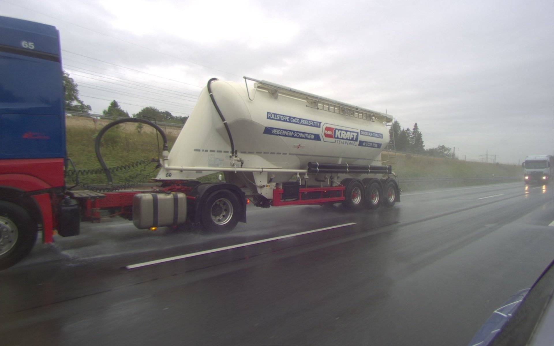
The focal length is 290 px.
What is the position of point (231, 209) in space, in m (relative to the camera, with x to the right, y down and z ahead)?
(-1.04, 0.96, 7.13)

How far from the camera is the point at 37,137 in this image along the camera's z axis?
14.6 feet

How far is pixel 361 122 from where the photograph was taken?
34.6ft

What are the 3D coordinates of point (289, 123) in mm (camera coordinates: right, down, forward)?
(457, -1230, 7981)

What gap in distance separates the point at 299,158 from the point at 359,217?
2522mm

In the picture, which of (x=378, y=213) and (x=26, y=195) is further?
(x=378, y=213)

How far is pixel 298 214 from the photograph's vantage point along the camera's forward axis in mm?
8265

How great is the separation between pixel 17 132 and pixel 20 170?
1.80 feet

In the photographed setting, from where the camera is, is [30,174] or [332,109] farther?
[332,109]

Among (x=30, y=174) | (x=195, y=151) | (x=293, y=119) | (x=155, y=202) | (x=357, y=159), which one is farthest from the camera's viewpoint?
(x=357, y=159)

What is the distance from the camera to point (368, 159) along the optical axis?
11141mm

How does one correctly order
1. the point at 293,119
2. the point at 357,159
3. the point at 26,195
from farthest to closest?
the point at 357,159, the point at 293,119, the point at 26,195

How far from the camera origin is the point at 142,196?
245 inches

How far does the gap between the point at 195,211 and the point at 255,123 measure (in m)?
2.67

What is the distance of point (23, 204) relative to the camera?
175 inches

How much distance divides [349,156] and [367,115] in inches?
88.2

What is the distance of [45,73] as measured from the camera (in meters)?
4.54

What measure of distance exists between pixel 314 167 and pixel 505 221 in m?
5.81

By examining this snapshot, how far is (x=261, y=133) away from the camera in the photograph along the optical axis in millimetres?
7654

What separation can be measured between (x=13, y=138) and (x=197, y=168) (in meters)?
3.36

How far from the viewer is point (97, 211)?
5298 millimetres

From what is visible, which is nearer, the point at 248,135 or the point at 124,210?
the point at 124,210

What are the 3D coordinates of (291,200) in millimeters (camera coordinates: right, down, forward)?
(511, 829, 8053)
